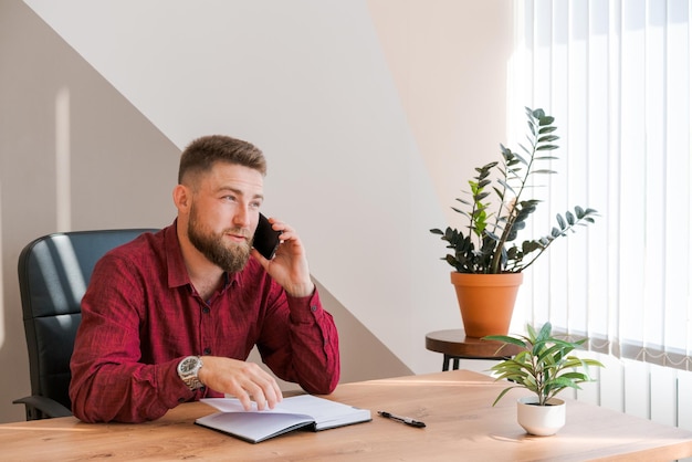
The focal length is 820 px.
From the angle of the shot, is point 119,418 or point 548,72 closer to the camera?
point 119,418

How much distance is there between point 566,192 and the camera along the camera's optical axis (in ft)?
11.5

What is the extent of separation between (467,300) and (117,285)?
1.58 meters

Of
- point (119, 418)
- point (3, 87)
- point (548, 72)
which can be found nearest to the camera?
point (119, 418)

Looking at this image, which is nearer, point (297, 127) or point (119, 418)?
point (119, 418)

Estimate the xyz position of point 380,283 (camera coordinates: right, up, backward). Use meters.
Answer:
(0.17, -0.25, -3.89)

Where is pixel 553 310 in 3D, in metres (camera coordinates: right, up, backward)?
(0.92, -0.35, -3.62)

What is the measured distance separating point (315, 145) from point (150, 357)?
1.73m

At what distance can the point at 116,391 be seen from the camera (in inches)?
71.2

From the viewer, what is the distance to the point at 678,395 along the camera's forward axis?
123 inches

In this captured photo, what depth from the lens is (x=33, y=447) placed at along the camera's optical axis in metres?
1.62

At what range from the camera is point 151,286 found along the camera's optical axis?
2.13 meters

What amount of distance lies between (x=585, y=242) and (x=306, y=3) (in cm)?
160

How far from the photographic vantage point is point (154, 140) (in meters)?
3.34

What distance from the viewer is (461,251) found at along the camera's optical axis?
128 inches

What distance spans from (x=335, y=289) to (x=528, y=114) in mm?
1215

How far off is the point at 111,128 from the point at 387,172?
4.26ft

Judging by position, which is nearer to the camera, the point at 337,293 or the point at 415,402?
the point at 415,402

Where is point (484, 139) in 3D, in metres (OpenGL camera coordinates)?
(0.67, 0.44, -3.94)

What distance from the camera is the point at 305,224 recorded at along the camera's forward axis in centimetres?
369

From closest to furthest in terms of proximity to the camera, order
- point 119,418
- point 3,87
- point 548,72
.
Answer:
point 119,418, point 3,87, point 548,72

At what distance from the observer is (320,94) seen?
3.70 m

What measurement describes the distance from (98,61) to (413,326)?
1.89 meters
